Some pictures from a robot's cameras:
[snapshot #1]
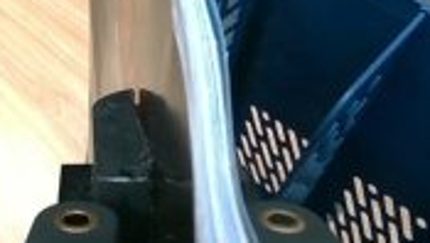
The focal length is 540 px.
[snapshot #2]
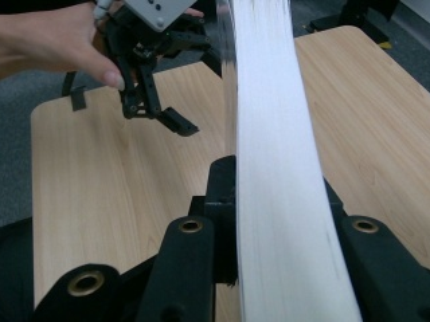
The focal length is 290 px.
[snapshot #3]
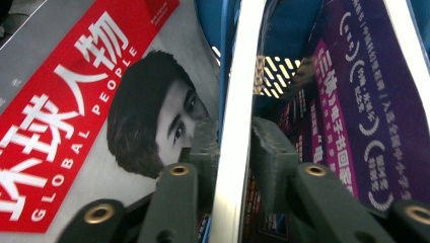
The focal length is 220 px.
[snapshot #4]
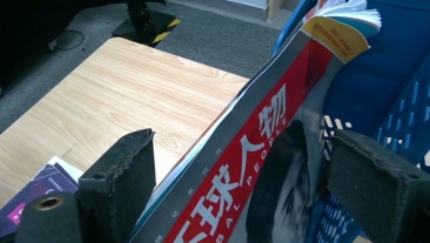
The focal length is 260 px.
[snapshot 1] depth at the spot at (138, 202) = 82 mm
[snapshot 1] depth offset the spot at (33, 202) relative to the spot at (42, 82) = -76 mm
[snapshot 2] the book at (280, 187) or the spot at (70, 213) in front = the book at (280, 187)
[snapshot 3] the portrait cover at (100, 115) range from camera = 145 mm
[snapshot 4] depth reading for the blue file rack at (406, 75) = 185 mm
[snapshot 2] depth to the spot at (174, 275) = 59 mm
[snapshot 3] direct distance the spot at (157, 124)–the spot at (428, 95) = 168 mm
